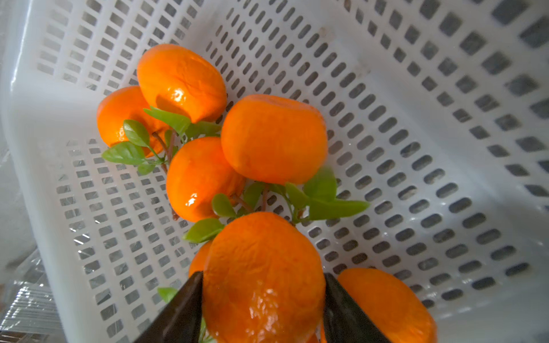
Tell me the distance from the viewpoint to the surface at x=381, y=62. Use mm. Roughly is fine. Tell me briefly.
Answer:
Somewhere near 114 mm.
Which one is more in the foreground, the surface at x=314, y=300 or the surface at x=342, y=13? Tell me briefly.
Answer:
Closer: the surface at x=314, y=300
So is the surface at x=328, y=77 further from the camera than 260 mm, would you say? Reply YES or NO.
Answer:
NO
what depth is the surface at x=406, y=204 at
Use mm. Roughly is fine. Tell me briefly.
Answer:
120 mm or so.
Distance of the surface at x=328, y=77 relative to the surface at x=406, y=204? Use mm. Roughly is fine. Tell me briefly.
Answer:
About 94 mm, straight-line.
